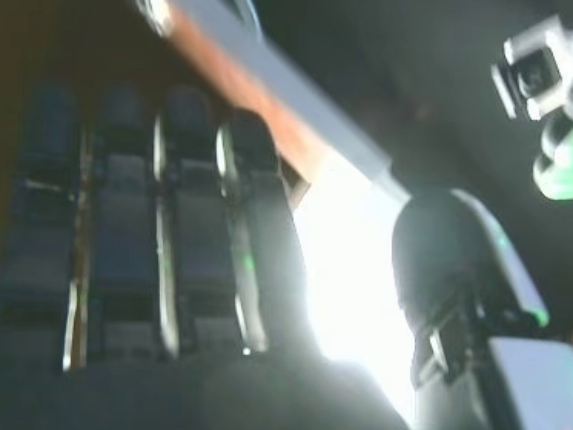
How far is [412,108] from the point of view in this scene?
84.4 cm

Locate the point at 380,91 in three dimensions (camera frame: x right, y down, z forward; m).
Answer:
(0.158, -0.205, 0.856)

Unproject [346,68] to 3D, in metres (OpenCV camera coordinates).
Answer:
(0.101, -0.243, 0.862)

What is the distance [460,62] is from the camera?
2.558 ft

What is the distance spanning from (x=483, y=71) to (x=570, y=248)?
334 mm

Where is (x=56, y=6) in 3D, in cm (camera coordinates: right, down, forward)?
(-19.2, -17.3, 44.0)

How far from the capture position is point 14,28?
408 mm

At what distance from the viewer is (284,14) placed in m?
0.86

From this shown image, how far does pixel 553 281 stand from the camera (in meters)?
0.86

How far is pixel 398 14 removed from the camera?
0.79m

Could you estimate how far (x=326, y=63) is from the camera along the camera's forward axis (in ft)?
2.87

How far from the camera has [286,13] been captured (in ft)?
2.83

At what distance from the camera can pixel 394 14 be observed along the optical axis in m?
0.80
